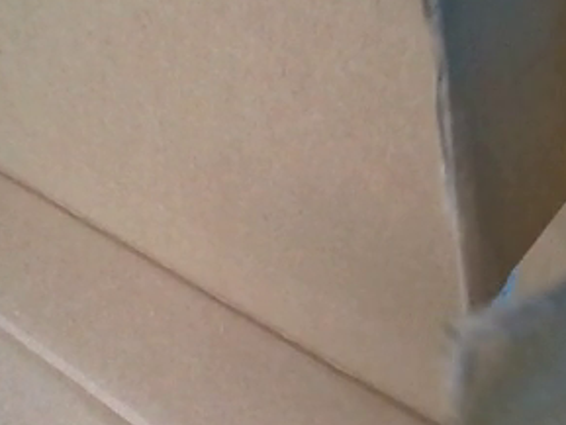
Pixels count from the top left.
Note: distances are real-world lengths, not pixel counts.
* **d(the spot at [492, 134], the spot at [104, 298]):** 19.8 cm.
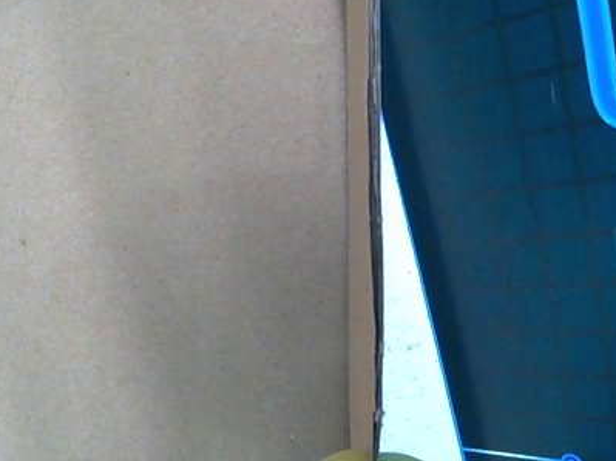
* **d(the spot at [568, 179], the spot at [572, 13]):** 10.6 cm.
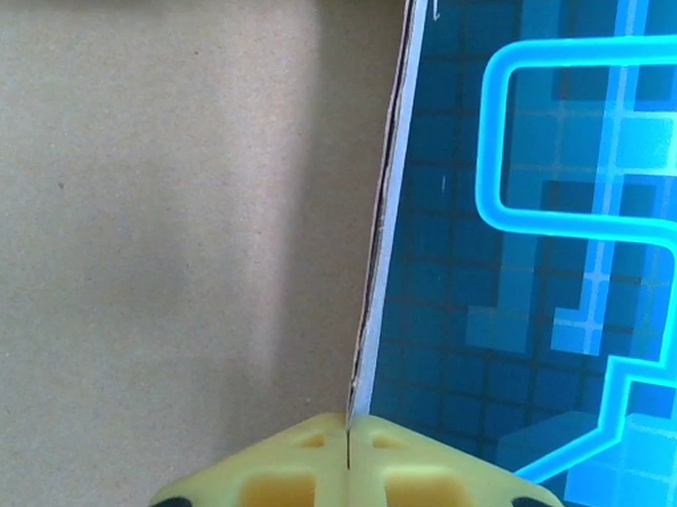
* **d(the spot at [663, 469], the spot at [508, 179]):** 24.5 cm.
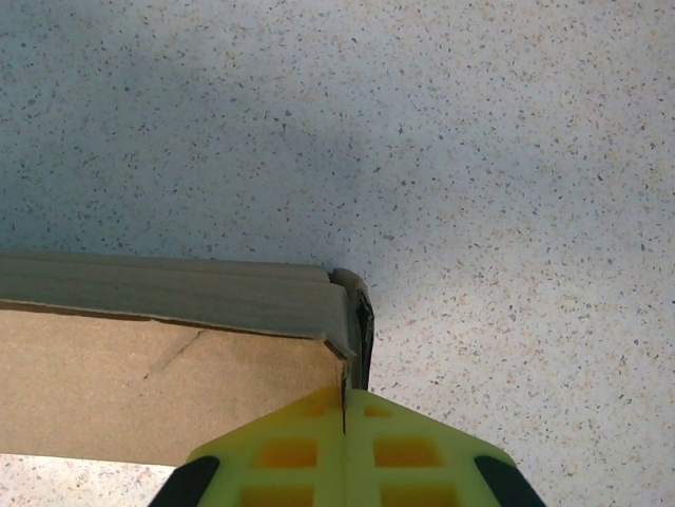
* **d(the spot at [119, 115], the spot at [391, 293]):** 21.9 cm.
